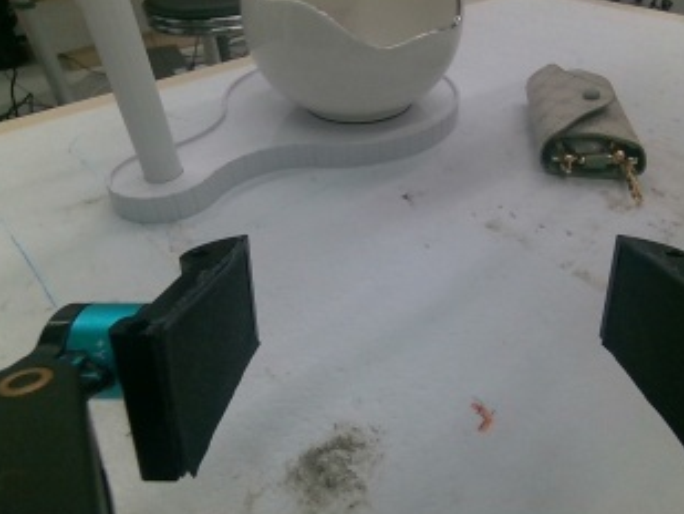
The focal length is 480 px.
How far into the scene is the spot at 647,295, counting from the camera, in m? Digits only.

0.088

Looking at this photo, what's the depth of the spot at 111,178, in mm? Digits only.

271

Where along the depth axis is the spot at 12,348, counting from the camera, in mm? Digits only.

197

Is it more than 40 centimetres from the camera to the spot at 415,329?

no

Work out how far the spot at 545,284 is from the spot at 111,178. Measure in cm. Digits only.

23.0

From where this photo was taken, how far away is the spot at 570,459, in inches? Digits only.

5.8

